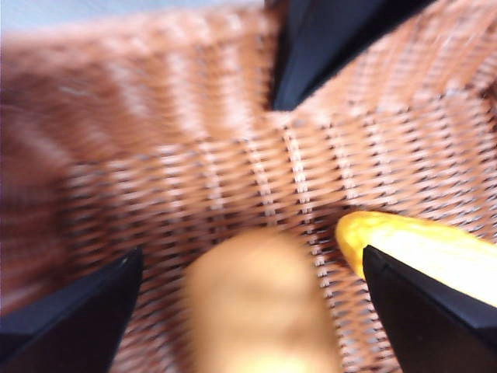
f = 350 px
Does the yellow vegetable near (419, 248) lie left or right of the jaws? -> right
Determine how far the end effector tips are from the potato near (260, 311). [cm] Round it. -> 2
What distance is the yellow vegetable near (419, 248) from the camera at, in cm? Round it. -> 16
